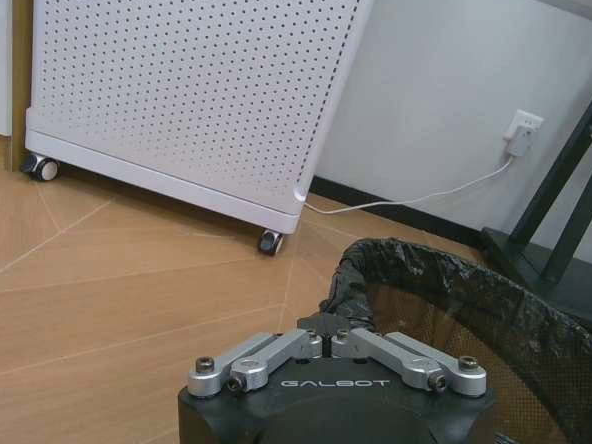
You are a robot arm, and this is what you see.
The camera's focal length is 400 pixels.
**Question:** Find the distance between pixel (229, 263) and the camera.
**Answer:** Approximately 0.750 m.

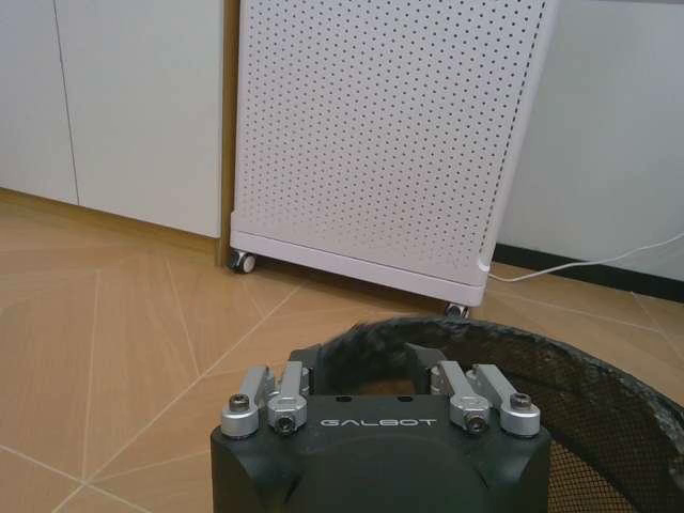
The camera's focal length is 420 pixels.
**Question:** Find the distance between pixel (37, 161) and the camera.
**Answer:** Approximately 1.030 m.

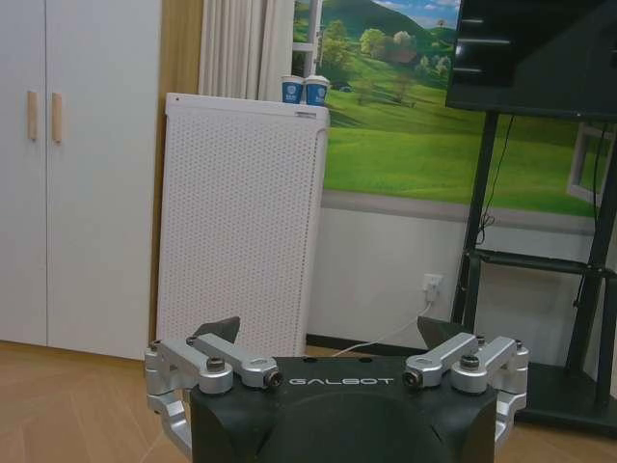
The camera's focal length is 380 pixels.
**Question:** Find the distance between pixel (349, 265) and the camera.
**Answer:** Approximately 1.811 m.

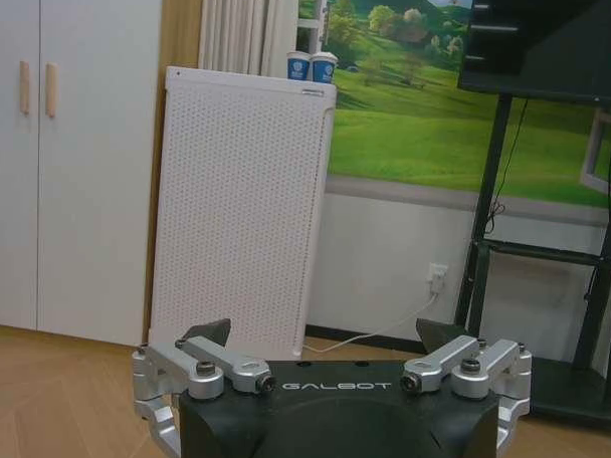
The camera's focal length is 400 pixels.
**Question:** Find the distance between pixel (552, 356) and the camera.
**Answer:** Approximately 1.795 m.

